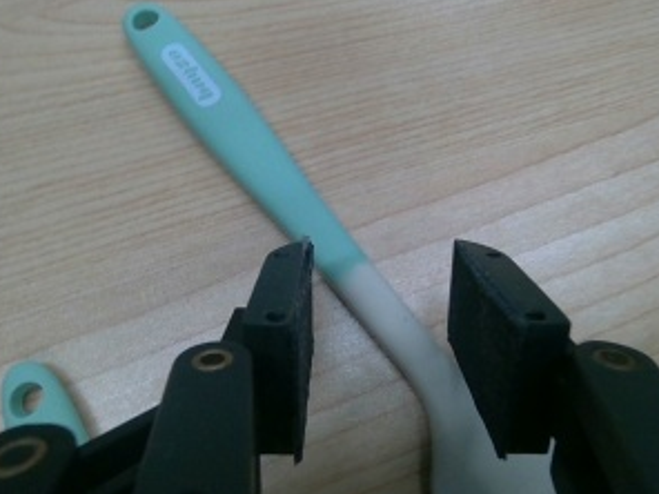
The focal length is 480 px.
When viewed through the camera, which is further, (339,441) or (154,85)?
(154,85)

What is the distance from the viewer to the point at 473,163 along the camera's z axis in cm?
13.2

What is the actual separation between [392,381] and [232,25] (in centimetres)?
11.6

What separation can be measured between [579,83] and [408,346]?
9.3 centimetres

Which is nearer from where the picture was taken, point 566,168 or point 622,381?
point 622,381

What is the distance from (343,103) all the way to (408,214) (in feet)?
0.127

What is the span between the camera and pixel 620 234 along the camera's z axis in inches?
4.88

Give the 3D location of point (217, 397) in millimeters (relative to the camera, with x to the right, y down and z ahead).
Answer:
(-14, 19, 62)

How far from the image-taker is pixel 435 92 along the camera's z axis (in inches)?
5.51

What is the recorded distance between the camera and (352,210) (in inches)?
5.04

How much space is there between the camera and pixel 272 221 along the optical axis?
5.02 inches

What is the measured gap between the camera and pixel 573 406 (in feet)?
0.218

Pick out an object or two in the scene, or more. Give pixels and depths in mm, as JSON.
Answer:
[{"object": "spatula", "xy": [306, 203], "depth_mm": 122}]

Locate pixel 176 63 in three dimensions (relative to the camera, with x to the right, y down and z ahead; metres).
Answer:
(-0.042, -0.051, 0.135)

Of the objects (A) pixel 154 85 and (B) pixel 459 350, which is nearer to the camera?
(B) pixel 459 350

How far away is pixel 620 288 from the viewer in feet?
0.391

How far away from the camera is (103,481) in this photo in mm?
63

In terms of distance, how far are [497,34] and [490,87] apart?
2.0 cm
